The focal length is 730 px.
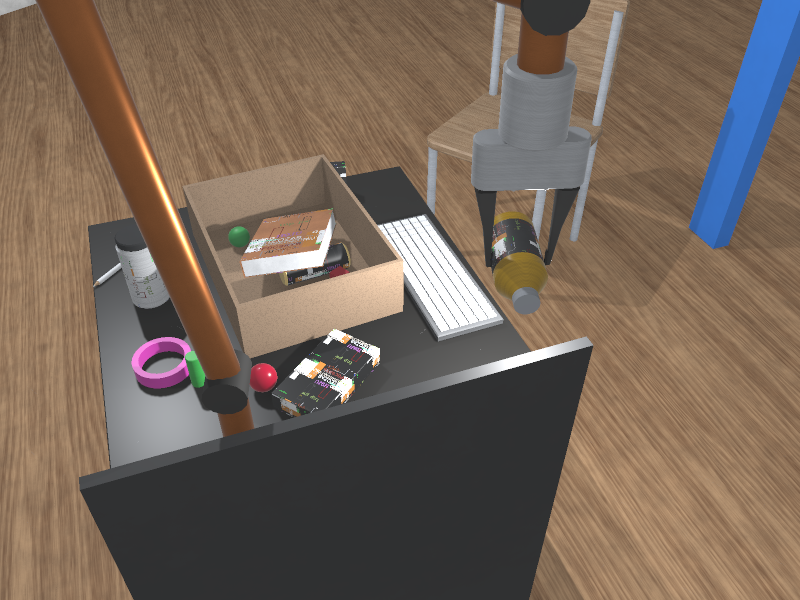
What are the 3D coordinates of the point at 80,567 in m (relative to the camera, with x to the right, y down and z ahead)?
(-0.741, 0.620, 1.695)

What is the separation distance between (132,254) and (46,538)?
2.924 feet

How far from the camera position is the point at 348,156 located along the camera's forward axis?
3.09 meters

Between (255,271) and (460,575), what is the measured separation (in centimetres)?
70.8

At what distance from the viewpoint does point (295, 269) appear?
132.8cm

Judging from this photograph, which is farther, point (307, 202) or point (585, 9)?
point (307, 202)

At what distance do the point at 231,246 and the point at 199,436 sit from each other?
0.49 metres

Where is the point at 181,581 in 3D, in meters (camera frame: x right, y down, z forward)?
(-0.330, 0.425, 1.103)

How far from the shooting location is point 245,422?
1.01 metres

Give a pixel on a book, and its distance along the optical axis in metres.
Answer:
(289,243), 1.360 metres

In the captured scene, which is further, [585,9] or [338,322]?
[338,322]

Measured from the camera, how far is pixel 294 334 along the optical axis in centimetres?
127.8

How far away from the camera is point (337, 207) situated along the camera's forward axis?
1.54 m

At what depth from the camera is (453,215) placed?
2768mm

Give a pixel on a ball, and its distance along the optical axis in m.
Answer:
[263, 377], 1.179 m

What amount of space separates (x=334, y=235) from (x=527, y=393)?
60.2 centimetres

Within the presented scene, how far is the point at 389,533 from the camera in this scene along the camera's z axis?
1.23m

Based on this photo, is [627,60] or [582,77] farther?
[627,60]

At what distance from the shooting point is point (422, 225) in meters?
1.54
